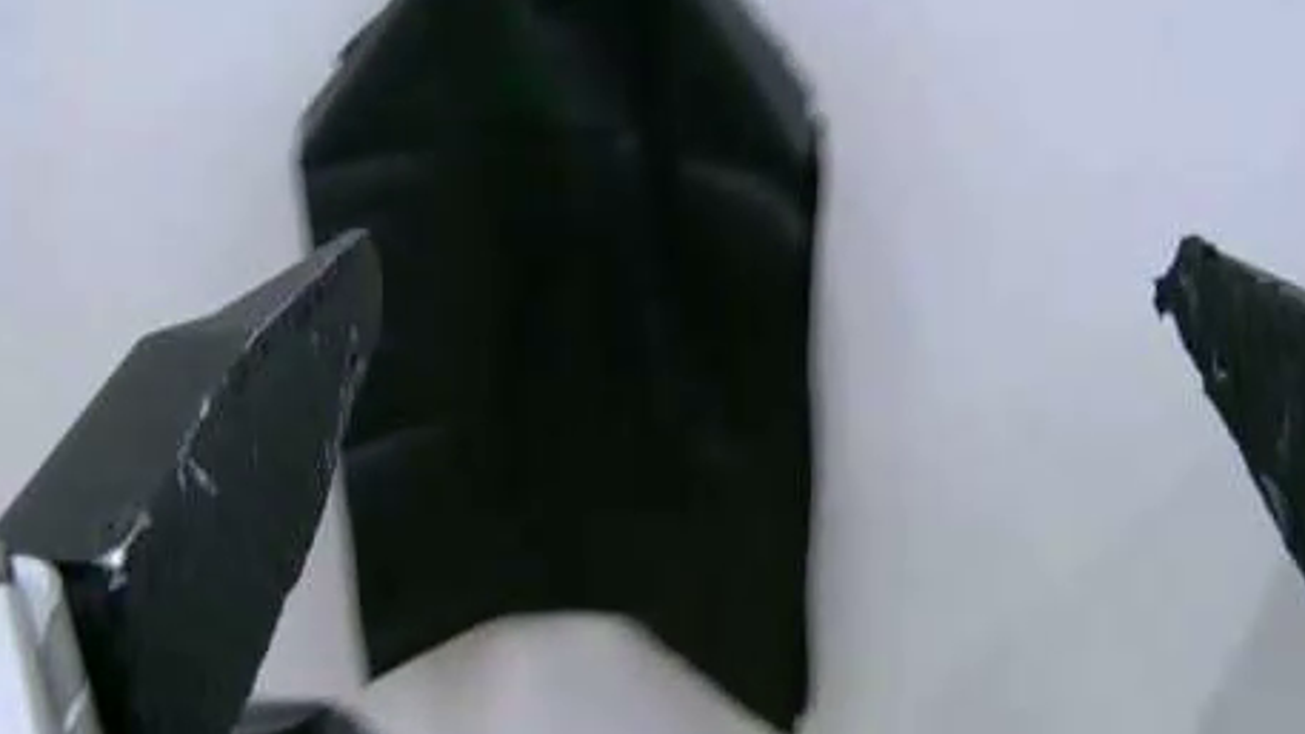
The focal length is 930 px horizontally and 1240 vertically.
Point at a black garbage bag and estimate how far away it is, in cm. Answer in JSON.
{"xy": [569, 138], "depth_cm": 50.4}
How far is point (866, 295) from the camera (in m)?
0.533
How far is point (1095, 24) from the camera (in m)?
0.489
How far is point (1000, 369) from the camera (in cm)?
53.3
